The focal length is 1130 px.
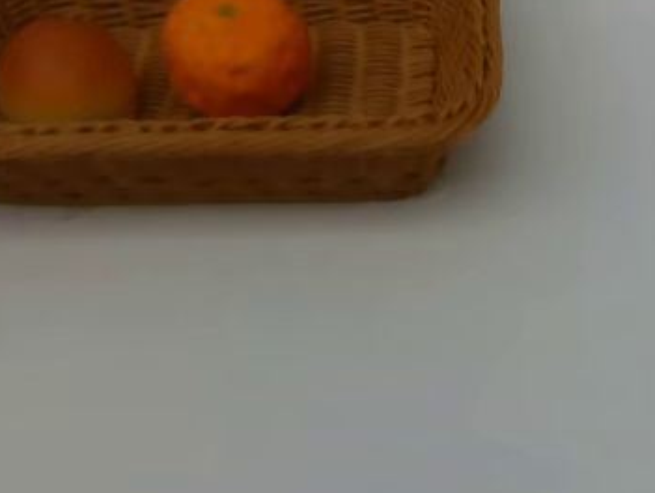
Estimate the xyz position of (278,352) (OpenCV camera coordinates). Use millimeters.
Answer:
(-21, 46, 500)

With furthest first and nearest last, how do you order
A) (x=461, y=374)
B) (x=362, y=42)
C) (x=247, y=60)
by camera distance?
(x=362, y=42), (x=247, y=60), (x=461, y=374)

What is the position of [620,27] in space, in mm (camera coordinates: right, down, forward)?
(168, -126, 647)

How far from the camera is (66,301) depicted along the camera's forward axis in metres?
0.54

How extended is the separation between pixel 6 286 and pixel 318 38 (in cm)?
23.0

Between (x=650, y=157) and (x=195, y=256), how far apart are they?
0.758 ft

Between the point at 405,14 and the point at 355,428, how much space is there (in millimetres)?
291

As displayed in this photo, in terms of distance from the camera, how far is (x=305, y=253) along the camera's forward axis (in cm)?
54.2

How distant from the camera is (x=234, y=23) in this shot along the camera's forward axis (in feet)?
1.84

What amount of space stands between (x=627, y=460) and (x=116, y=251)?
261 mm

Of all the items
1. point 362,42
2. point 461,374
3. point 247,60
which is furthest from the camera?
point 362,42

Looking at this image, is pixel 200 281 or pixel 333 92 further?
pixel 333 92

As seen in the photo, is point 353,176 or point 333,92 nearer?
point 353,176

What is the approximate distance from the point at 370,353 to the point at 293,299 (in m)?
0.05

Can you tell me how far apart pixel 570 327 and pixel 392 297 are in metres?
0.08

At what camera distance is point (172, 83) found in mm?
583

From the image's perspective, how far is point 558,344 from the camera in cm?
48.4

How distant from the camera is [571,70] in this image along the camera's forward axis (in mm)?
623

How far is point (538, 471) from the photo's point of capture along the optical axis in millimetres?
440

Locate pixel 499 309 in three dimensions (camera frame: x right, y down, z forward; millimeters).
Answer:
(77, 28, 503)

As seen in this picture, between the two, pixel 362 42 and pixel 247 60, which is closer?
pixel 247 60

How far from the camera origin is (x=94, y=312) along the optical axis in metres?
0.53

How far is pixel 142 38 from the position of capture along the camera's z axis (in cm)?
68.0
